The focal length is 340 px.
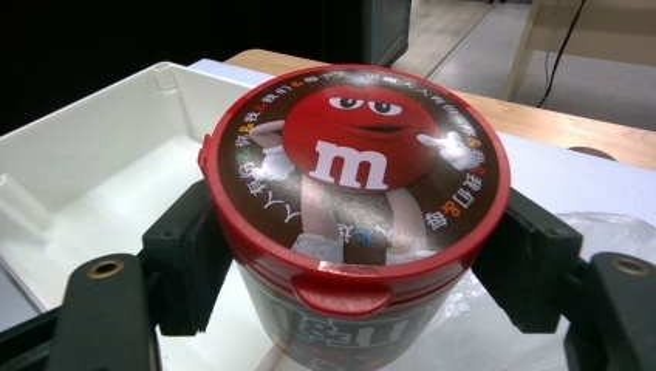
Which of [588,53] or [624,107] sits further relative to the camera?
[624,107]

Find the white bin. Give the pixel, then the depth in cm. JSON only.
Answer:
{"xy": [70, 163], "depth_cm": 30.0}

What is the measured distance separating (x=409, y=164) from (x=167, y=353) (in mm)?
210

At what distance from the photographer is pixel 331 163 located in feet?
0.24

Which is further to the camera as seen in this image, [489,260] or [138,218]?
[138,218]

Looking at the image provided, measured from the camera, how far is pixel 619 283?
5.9 cm

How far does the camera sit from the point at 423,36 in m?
2.22

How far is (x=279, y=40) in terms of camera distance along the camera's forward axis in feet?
4.53

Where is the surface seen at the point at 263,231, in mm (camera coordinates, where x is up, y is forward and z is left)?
(-8, 62, 12)

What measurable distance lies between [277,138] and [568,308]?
2.79 inches

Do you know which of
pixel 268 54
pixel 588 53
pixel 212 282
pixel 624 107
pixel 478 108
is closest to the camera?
pixel 212 282

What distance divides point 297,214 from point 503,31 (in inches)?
101.45

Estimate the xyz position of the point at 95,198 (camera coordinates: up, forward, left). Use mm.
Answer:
(-13, 317, 220)

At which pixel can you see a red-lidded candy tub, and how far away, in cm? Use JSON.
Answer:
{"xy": [356, 201], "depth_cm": 6.6}

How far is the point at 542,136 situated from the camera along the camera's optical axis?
0.37m

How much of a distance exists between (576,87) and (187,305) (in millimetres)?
2040

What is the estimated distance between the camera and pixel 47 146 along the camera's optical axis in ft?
0.92

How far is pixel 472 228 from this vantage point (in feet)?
0.21

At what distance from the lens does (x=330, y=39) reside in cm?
138.7
